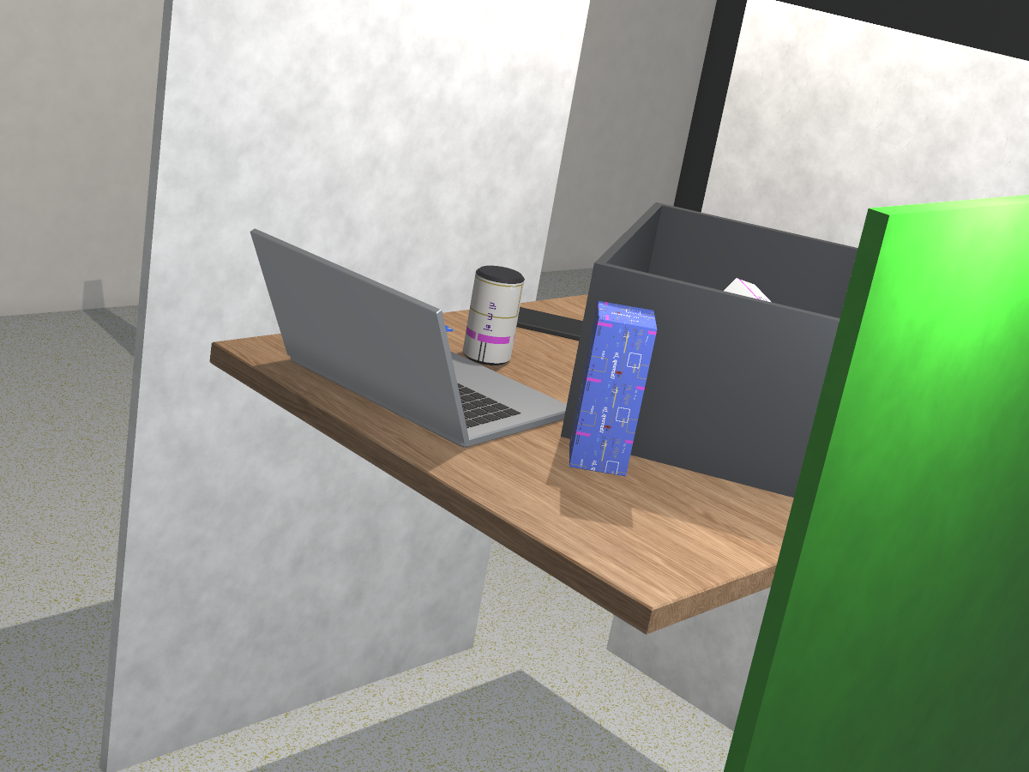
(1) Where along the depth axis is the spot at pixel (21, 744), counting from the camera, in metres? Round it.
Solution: 2.3 meters
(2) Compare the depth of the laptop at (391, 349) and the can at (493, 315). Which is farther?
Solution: The can
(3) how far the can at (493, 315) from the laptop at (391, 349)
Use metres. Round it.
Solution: 0.3 meters
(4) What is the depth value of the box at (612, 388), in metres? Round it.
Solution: 1.7 meters
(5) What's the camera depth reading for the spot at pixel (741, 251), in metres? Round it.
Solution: 2.0 meters
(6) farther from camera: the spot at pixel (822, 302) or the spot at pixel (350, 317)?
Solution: The spot at pixel (822, 302)
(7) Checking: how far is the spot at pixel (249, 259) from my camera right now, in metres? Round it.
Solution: 2.1 meters
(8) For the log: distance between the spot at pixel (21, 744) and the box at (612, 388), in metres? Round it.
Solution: 1.2 meters
